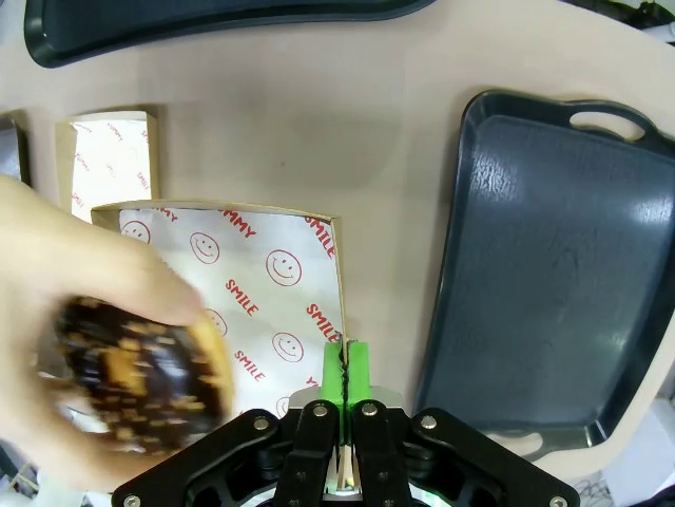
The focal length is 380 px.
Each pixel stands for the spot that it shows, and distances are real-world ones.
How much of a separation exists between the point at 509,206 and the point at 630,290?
18.0cm

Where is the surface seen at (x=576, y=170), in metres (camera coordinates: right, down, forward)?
(0.211, -0.082, 0.295)

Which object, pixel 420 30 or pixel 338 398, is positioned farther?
pixel 420 30

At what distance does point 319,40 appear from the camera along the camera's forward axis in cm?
28.0

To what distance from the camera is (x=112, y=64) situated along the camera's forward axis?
29.8cm

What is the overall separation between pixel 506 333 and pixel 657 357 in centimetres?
24.3

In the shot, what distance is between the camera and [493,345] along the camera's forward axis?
14.57 inches

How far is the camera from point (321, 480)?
0.074 meters

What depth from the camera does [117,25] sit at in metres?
0.275

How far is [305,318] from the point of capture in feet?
0.521

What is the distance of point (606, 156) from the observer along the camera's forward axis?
285mm

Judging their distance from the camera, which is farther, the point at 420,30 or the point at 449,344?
the point at 449,344

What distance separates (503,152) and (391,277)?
153mm

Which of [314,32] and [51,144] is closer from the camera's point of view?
[314,32]

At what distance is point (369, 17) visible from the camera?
259 mm

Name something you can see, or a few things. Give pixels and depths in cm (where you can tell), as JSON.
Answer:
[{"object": "donut", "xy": [142, 364]}, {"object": "box", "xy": [269, 265], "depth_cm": 15.2}]

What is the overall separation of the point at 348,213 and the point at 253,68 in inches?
6.06

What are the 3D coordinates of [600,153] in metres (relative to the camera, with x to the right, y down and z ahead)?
(0.236, -0.099, 0.285)
